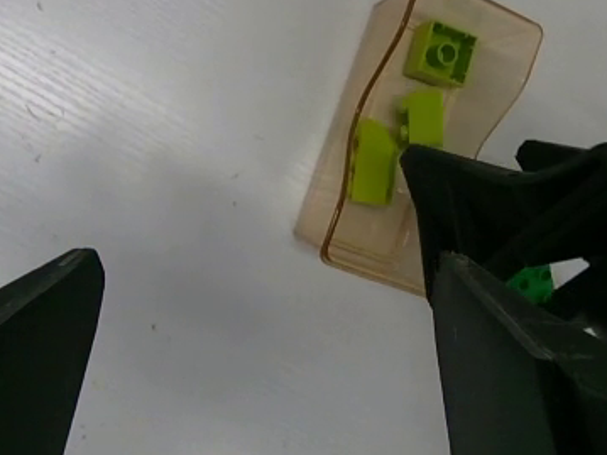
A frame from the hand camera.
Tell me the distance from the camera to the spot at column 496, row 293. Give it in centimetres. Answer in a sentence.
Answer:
The z-distance from the camera to the spot at column 496, row 293 is 11.5 centimeters.
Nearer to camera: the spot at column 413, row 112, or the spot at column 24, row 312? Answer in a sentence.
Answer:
When the spot at column 413, row 112 and the spot at column 24, row 312 are compared by distance to the camera, the closer is the spot at column 24, row 312.
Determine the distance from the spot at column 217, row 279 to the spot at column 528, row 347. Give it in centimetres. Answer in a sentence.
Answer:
The segment joining the spot at column 217, row 279 and the spot at column 528, row 347 has a length of 30.9 centimeters.
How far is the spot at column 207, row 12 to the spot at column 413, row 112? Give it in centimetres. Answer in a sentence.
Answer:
Going straight from the spot at column 207, row 12 to the spot at column 413, row 112 covers 13.2 centimeters.
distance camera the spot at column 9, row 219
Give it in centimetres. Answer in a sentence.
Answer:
From where the picture was taken, the spot at column 9, row 219 is about 35.1 centimeters away.
